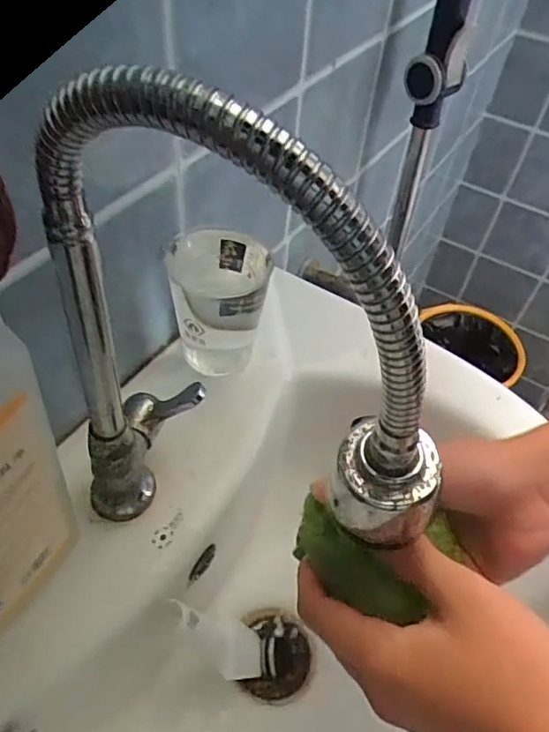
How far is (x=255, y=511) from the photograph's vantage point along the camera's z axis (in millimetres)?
465

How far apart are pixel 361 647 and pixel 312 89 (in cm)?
40.6

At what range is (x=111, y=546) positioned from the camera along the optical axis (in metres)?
0.341

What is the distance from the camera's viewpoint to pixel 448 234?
1322 mm

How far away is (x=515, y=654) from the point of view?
0.233 metres

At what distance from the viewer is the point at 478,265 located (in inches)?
50.36

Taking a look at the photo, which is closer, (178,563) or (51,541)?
(51,541)

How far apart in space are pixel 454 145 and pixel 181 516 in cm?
84.4

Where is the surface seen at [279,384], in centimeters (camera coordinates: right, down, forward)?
(0.4, 1.5, 45.6)

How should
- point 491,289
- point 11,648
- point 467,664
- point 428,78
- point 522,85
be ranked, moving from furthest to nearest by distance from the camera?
1. point 491,289
2. point 522,85
3. point 428,78
4. point 11,648
5. point 467,664

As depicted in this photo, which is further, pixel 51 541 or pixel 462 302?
pixel 462 302

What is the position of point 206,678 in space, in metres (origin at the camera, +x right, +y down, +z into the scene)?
(-0.052, 0.241, 0.431)

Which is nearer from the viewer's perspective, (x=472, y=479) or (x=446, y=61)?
(x=472, y=479)

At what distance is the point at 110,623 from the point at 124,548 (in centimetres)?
4.3

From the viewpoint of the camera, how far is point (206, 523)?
1.235 feet

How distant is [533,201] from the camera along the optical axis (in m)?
1.143

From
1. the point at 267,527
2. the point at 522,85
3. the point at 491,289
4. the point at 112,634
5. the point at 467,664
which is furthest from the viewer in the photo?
the point at 491,289

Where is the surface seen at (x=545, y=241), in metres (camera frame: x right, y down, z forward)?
(0.575, -0.265, 1.188)

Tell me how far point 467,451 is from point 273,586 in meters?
0.233

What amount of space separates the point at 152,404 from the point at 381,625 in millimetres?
186

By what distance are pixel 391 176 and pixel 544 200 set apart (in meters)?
0.562

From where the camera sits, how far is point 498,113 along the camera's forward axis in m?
1.077

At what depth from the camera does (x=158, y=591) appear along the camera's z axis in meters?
0.340
